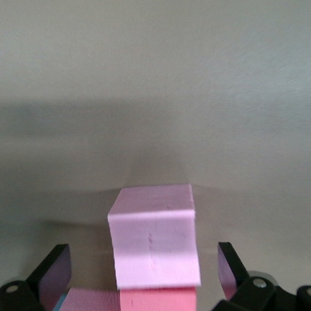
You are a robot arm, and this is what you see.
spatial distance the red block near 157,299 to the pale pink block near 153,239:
5.0 cm
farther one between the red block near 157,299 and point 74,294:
Point 74,294
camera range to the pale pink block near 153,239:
18.1 cm
